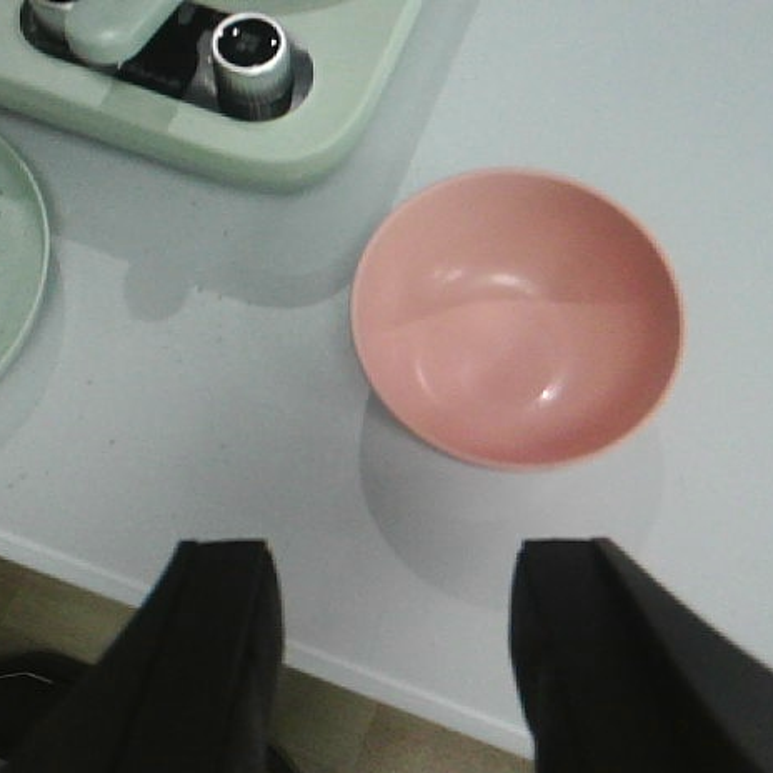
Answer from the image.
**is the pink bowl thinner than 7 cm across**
No.

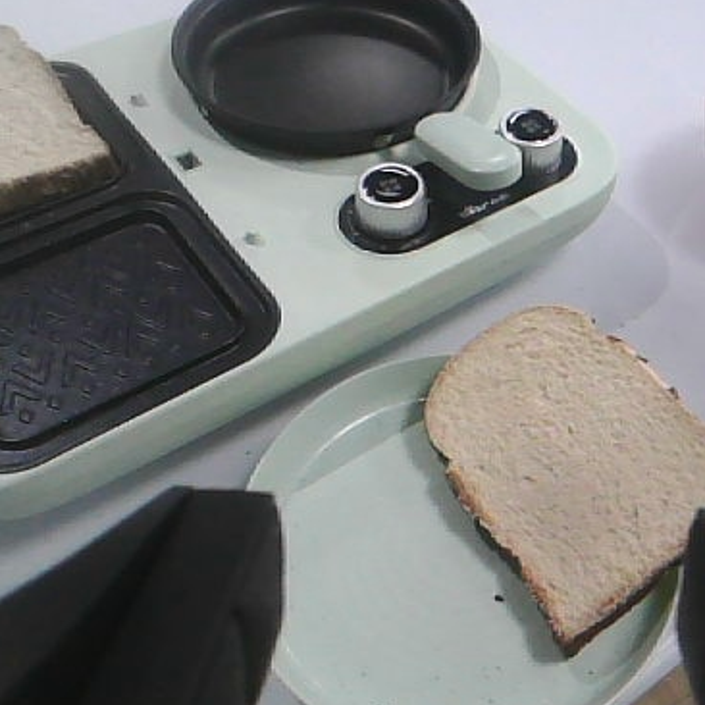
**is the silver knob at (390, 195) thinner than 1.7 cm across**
No.

